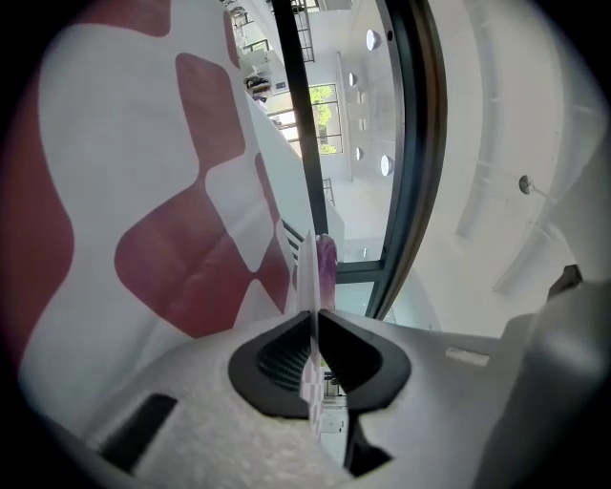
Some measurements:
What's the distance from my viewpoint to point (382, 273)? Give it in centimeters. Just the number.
41.2
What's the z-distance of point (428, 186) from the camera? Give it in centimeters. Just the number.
22.5
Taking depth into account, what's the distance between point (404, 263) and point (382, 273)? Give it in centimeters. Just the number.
7.6
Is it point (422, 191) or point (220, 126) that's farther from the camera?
point (422, 191)
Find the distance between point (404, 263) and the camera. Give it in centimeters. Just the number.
36.0
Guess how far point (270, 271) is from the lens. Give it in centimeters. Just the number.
16.0
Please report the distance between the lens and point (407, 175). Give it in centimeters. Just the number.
22.7
